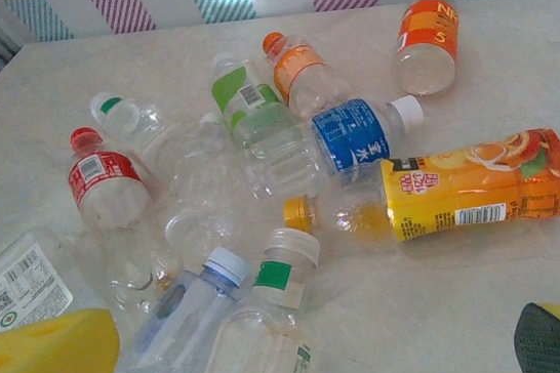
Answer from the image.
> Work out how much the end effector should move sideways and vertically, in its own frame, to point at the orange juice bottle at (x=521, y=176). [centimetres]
right by 13.7 and down by 4.5
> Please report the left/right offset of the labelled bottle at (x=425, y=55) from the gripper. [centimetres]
right by 10.0
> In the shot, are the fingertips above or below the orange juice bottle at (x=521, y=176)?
below
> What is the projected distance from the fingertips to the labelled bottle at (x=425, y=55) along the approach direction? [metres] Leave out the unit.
0.305
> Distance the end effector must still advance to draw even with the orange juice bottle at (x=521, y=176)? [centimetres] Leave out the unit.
16.9
